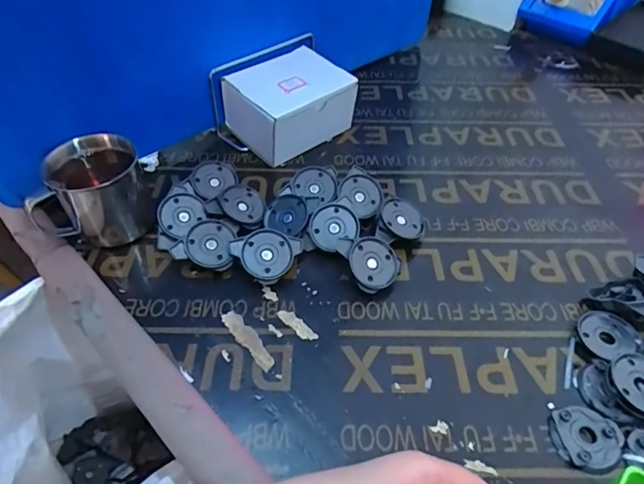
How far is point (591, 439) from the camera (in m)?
0.289
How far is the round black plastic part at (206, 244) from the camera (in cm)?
38.6
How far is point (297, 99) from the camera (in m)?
0.470
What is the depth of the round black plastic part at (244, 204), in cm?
41.5
